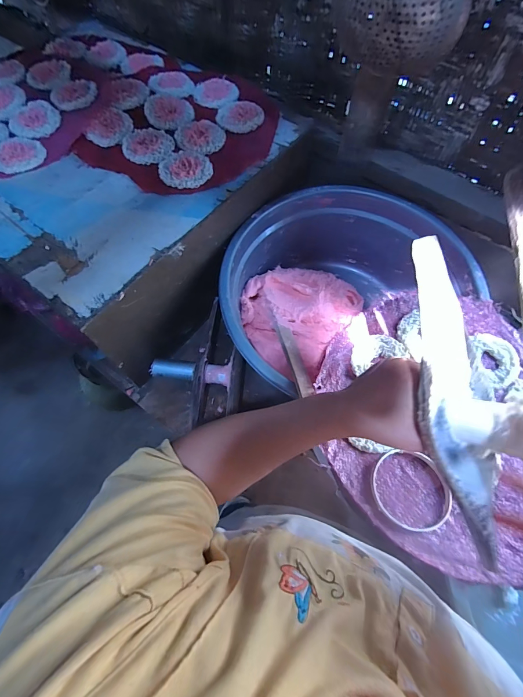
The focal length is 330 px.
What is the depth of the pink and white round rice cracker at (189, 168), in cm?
50.7
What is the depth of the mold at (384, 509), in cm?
37.9
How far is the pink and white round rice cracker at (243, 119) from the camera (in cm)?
56.3
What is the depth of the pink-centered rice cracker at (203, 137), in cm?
53.9
